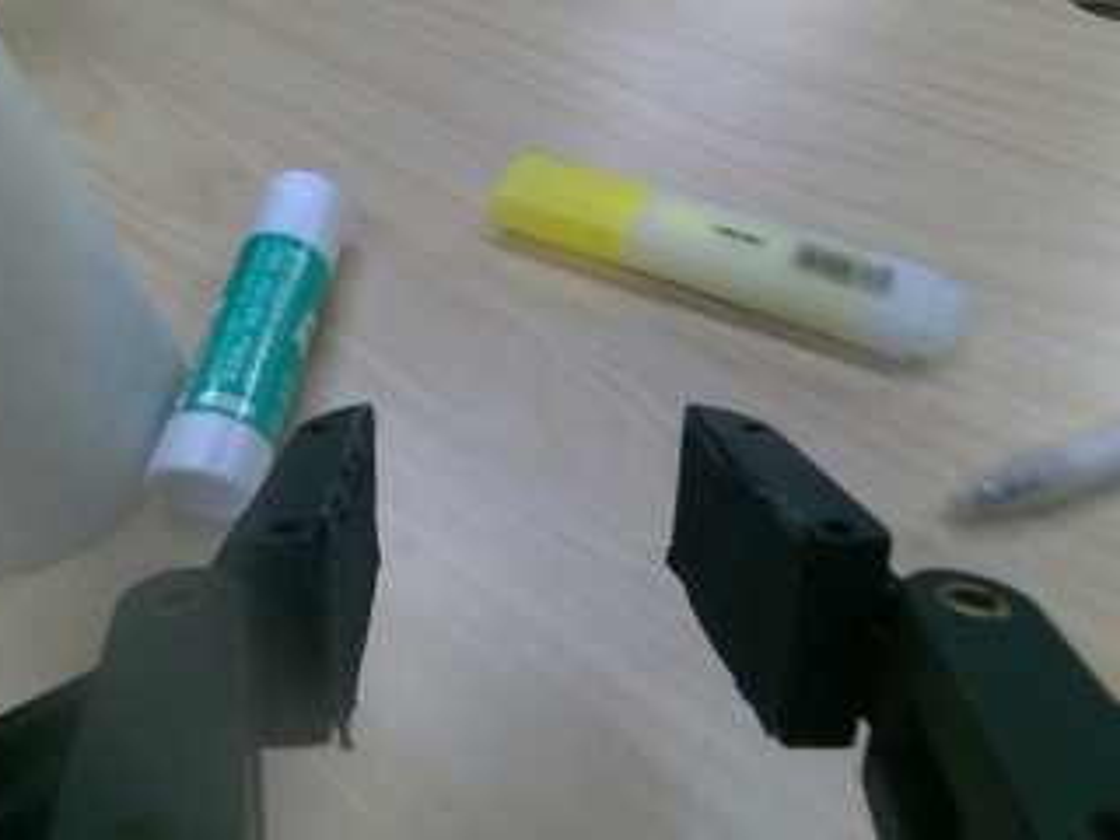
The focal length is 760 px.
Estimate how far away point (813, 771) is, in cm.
13.9
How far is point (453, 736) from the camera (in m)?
0.148
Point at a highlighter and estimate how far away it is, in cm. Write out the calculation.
Pixel: (869, 299)
Endpoints: (504, 176), (959, 328)
Span in the image = √((959 - 504)² + (328 - 176)²) = 480 px
Physical span ≈ 12.2 cm
Distance = focal length · physical span / span in the image = 760 · 12.2 / 480 = 19.3 cm
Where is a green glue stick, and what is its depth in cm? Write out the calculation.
Pixel: (225, 425)
Endpoints: (211, 327), (301, 366)
Span in the image = √((301 - 211)² + (366 - 327)²) = 98 px
Physical span ≈ 2.3 cm
Distance = focal length · physical span / span in the image = 760 · 2.3 / 98 = 17.8 cm
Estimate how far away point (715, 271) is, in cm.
19.4
